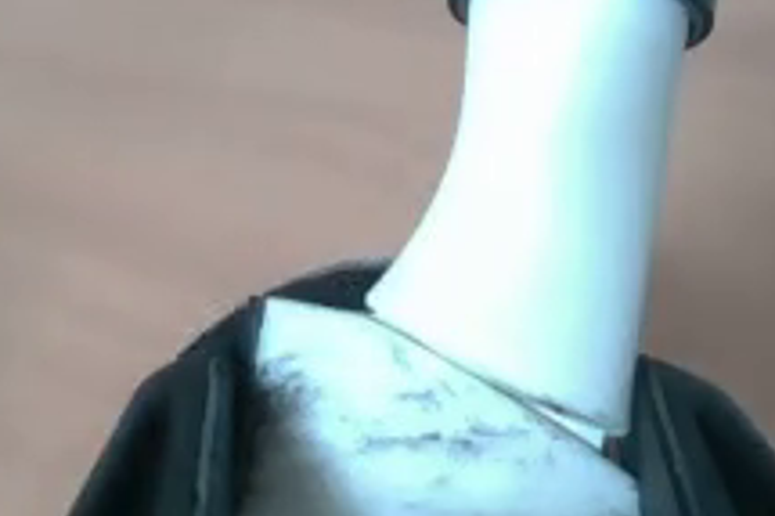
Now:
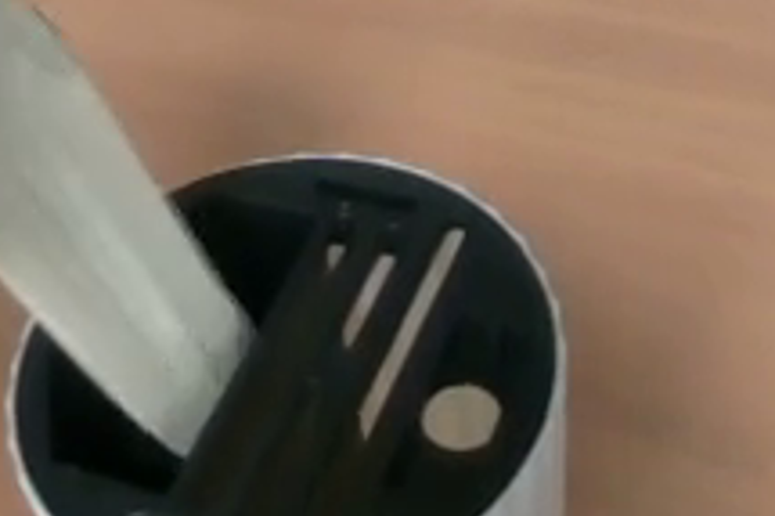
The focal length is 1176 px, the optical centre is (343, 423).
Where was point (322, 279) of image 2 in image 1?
hidden
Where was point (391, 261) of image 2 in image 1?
hidden
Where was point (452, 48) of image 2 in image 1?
hidden
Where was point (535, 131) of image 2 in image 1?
[705, 147]
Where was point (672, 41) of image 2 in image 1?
out of view
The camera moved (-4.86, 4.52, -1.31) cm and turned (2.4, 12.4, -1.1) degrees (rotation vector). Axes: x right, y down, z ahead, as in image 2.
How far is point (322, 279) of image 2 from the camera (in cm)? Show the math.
In image 1: hidden, so can't triangulate
Depth by eye ≈ 32.2 cm
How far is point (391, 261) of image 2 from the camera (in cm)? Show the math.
In image 1: hidden, so can't triangulate
Depth by eye ≈ 32.8 cm
